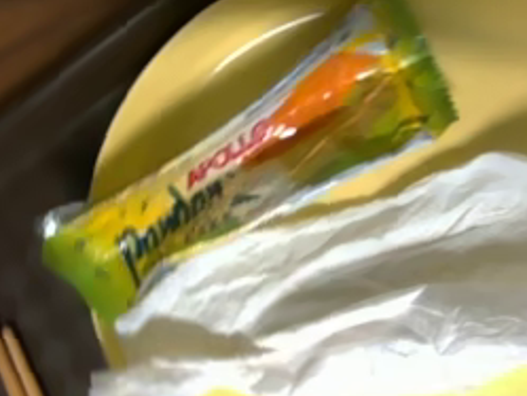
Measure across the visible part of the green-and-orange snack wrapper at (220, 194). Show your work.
True size ≈ 13.2 cm
Opposite edges: (86, 293), (428, 44)
Size in pixels = √((428 − 86)² + (293 − 44)²) = 423 px
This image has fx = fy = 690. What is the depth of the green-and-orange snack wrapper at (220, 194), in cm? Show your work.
Distance = focal length × true size ÷ size in pixels = 690 × 13.2 ÷ 423 = 21.5 cm
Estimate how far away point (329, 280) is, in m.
0.22
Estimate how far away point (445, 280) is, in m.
0.21
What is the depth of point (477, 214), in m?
0.21
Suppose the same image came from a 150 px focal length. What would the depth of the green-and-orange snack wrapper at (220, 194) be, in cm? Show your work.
Distance = focal length × true size ÷ size in pixels = 150 × 13.2 ÷ 423 = 4.7 cm
